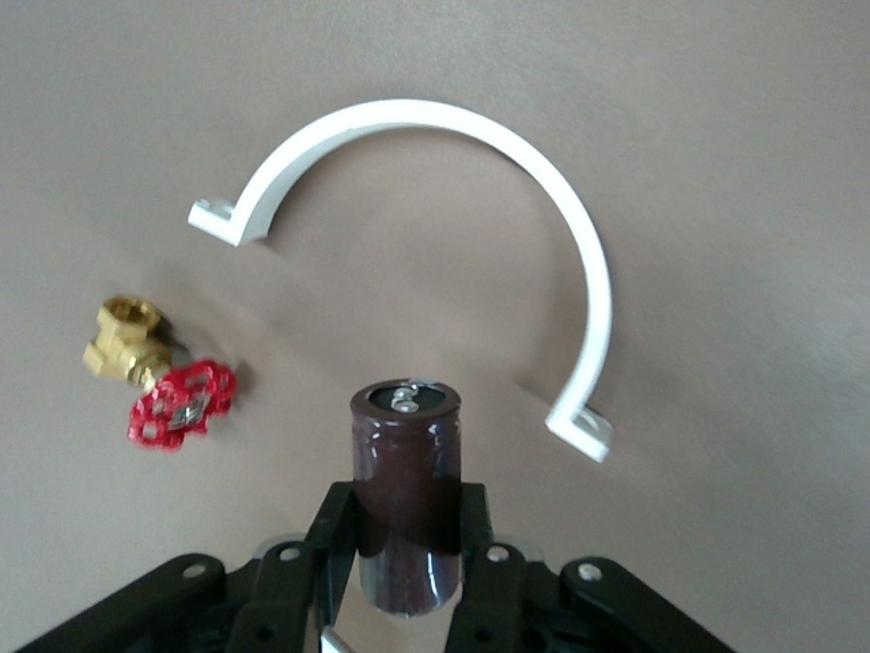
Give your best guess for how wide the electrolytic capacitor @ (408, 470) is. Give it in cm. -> 3.0 cm
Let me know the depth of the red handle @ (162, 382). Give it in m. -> 0.226 m
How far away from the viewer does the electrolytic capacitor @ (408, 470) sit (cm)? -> 14.0 cm
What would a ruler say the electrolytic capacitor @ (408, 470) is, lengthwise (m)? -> 0.066 m
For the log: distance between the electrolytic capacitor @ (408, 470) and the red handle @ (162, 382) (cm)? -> 14.2 cm
